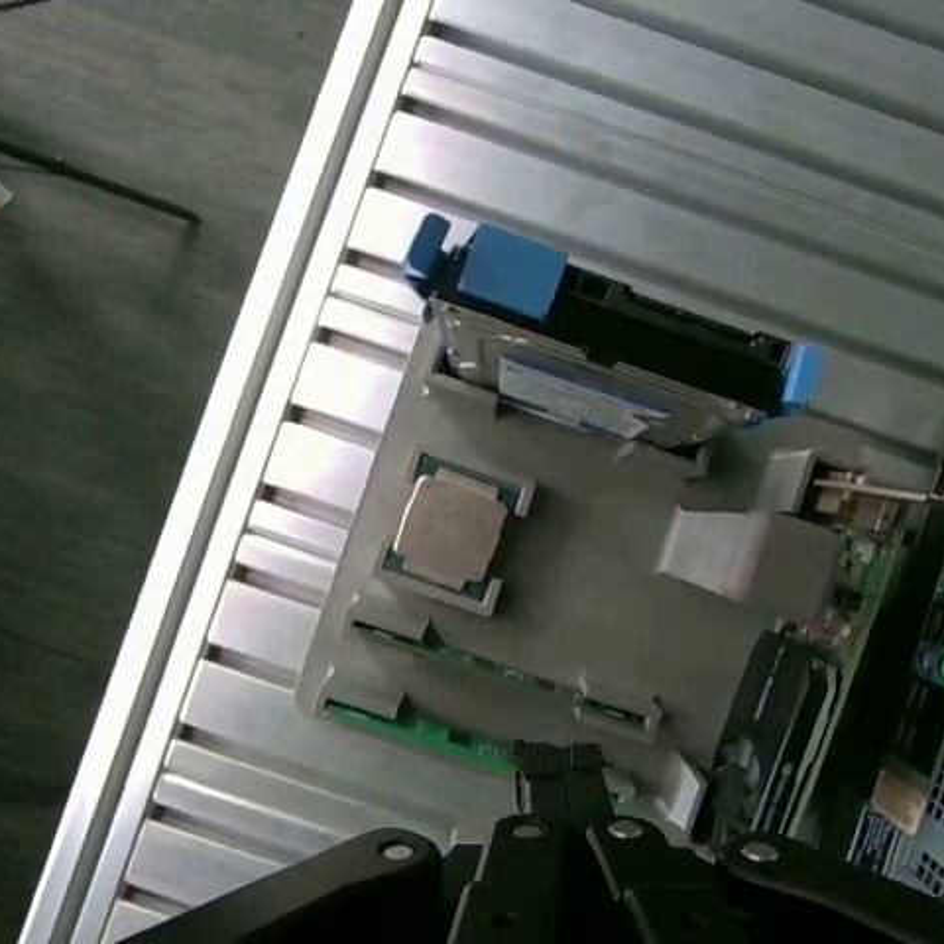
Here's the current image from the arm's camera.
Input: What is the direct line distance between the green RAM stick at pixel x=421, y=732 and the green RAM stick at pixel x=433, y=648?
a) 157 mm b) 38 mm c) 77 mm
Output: b)
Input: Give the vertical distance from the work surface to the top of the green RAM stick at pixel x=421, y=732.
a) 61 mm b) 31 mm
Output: b)
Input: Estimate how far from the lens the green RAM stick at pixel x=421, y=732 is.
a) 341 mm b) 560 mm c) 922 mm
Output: a)
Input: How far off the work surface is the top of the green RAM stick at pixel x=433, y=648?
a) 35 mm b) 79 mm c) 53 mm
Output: a)
